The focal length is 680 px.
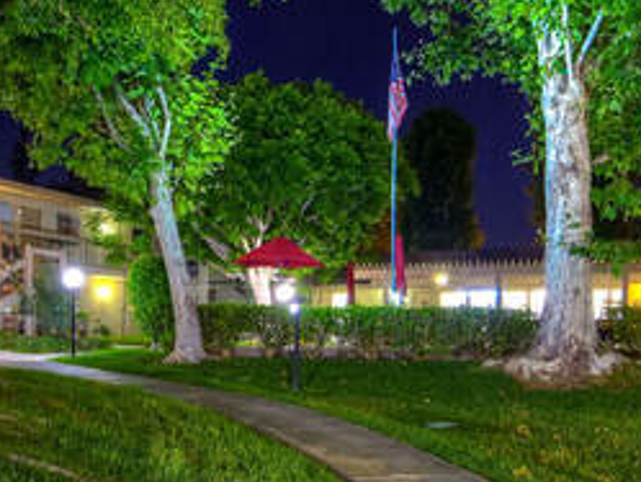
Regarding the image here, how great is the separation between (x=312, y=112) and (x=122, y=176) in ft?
38.3

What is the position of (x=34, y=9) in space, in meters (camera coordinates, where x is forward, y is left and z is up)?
(7.67, 3.15, 2.48)

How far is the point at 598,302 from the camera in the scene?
101 ft

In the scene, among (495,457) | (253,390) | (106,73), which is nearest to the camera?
(495,457)

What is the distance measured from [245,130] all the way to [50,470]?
2201 cm

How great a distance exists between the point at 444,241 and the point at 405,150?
6.87 meters

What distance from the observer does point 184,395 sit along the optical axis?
11.0m

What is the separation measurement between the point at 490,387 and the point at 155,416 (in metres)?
6.79

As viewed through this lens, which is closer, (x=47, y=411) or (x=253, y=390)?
(x=47, y=411)

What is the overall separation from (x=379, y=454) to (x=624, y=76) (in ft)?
31.1

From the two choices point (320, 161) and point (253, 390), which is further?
point (320, 161)

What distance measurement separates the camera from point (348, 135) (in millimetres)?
28218

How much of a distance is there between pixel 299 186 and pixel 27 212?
41.6 feet

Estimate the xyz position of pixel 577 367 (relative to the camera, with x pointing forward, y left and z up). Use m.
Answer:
(12.99, -4.74, -2.43)

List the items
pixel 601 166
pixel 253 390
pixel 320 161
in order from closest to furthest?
pixel 253 390 < pixel 601 166 < pixel 320 161

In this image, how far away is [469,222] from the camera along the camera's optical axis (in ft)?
166

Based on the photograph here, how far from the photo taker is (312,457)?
6707 millimetres

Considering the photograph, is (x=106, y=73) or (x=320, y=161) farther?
(x=320, y=161)

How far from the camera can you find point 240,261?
1655 cm

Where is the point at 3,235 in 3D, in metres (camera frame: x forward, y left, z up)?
(26.98, 12.89, 0.14)

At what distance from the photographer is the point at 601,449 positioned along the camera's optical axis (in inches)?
314

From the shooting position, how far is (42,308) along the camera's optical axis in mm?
23823

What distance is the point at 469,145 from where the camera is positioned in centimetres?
5130
